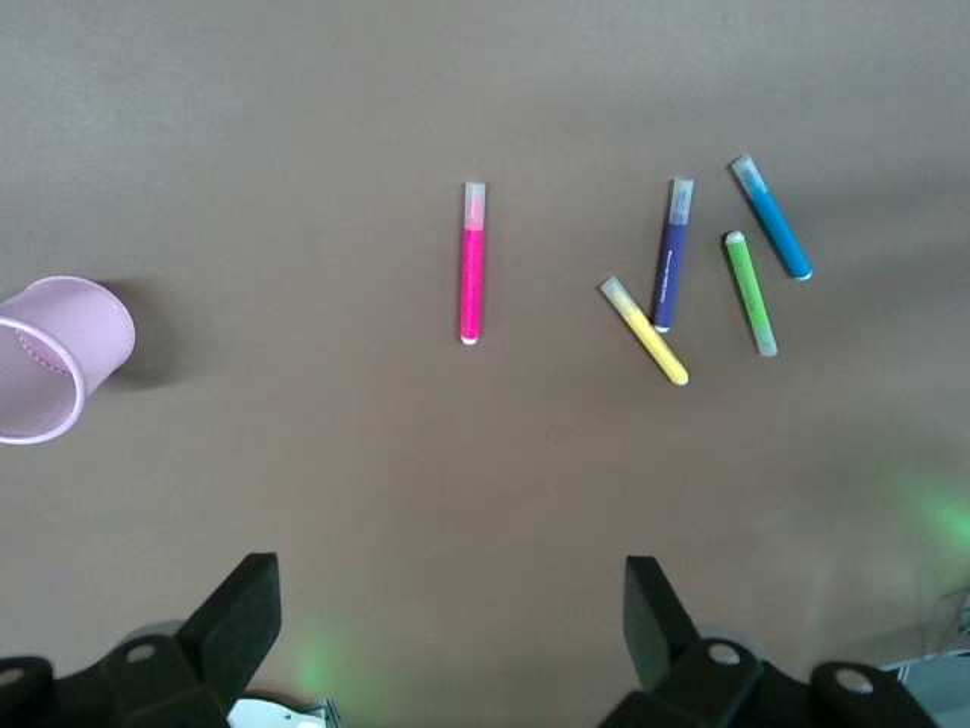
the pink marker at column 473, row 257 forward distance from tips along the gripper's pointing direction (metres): 0.320
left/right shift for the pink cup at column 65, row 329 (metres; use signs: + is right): -0.268
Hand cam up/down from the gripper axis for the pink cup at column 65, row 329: up
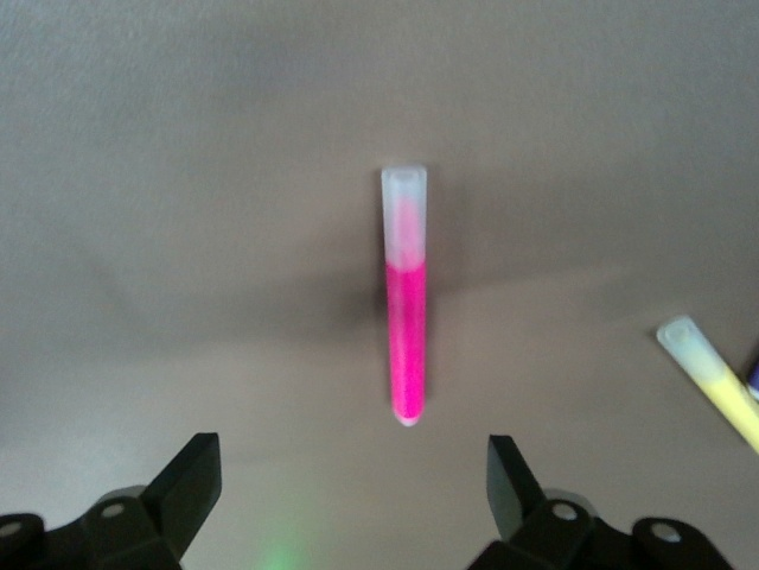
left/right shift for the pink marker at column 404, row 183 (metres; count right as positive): 0.018
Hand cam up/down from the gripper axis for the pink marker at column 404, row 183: up
